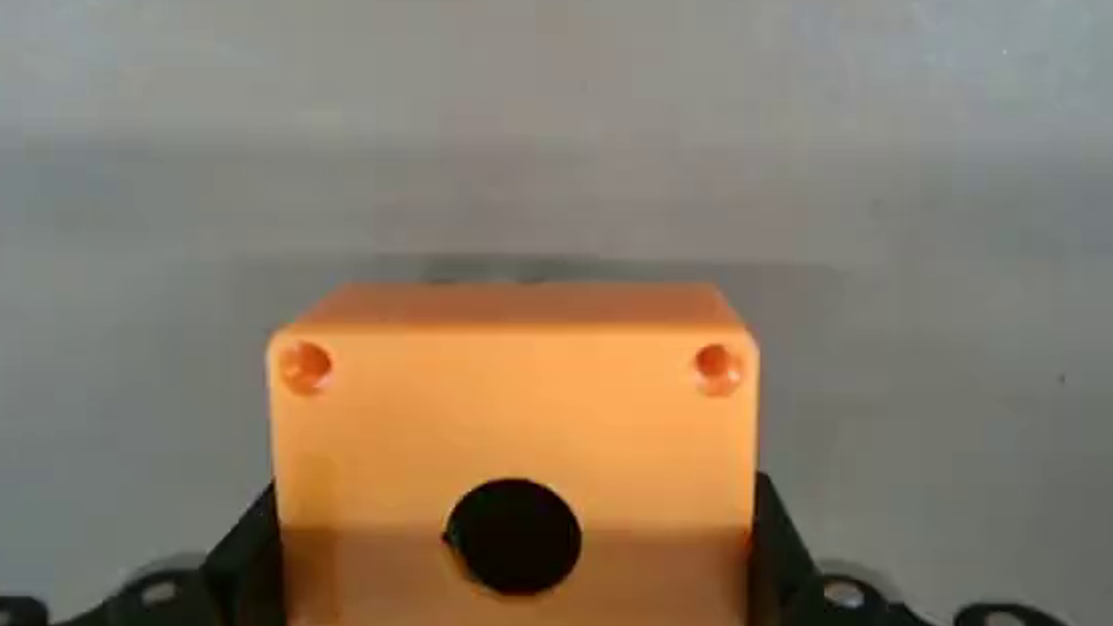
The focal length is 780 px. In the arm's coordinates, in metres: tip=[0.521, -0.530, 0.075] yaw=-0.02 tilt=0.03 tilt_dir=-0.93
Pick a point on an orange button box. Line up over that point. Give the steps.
Orange button box: at (512, 466)
Spot straight below the gripper: (529, 490)
Error right in the picture ≈ -0.001 m
Error up in the picture ≈ 0.021 m
Picture right, in the arm's axes = (cos(yaw), sin(yaw)) = (cos(-0.02), sin(-0.02)) = (1.000, -0.020)
Picture up, in the arm's axes = (-sin(yaw), cos(yaw)) = (0.020, 1.000)
Move = error right · picture right + error up · picture up = -0.001 · (1.000, -0.020) + 0.021 · (0.020, 1.000) = (-0.001, 0.021) m
New position = tip + move = (0.521, -0.530) + (-0.001, 0.021) = (0.520, -0.509) m
Length of the move = √((-0.001)² + 0.021²) = 0.021 m
Lined up before moving (within 0.02 m)? 0.021 ≥ 0.02, so no
